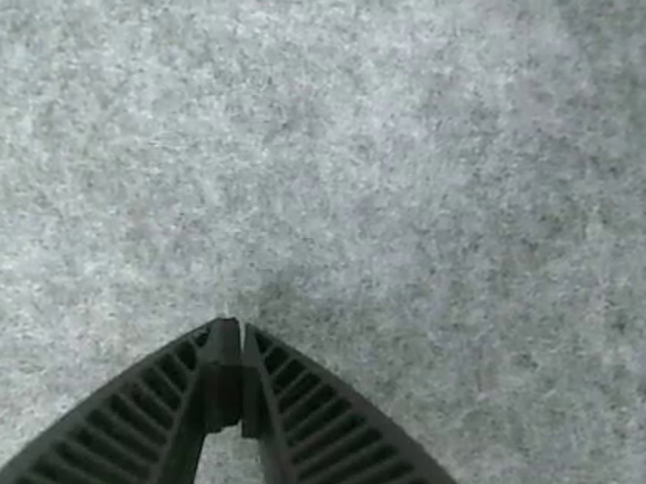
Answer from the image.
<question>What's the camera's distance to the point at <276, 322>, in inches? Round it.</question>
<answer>5 in.</answer>
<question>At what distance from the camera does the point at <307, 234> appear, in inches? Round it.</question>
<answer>6 in.</answer>
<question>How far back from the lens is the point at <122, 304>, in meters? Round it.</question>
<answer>0.14 m.</answer>
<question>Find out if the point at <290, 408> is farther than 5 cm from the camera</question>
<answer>Yes.</answer>
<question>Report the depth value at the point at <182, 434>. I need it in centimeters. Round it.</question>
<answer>10 cm.</answer>
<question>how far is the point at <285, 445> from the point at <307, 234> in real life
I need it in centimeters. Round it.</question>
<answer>5 cm.</answer>
